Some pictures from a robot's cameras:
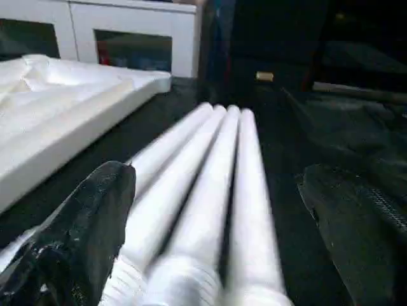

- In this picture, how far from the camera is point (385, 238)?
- Roughly 63 mm.
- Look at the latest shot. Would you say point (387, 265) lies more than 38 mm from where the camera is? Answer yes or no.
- Yes.
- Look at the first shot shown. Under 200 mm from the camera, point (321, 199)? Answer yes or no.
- Yes.
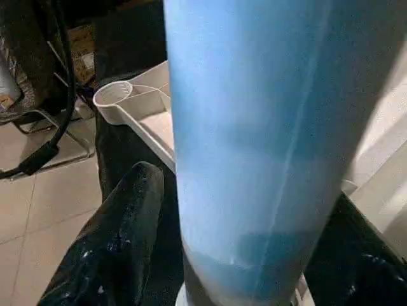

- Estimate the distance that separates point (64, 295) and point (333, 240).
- About 66 mm apart.
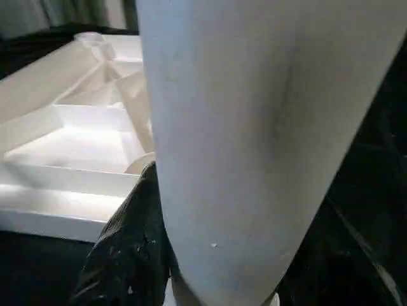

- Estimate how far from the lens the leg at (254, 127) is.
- Estimated at 45 mm.
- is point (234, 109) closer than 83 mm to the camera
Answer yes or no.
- Yes.
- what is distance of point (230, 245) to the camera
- About 64 mm from the camera.
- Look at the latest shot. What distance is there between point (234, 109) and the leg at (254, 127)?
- They're about 5 mm apart.
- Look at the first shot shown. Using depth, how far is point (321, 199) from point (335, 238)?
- I get 13 mm.
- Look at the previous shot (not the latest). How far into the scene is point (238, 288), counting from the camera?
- That's 72 mm.
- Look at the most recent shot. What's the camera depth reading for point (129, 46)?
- About 550 mm from the camera.
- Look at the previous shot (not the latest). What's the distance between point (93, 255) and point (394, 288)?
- Roughly 68 mm.
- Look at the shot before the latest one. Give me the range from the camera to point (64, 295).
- Roughly 53 mm from the viewpoint.
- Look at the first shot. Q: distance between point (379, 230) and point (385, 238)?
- Around 2 mm, point to point.
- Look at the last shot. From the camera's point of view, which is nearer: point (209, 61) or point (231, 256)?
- The nearer one is point (209, 61).
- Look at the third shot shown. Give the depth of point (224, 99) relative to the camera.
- Roughly 43 mm.
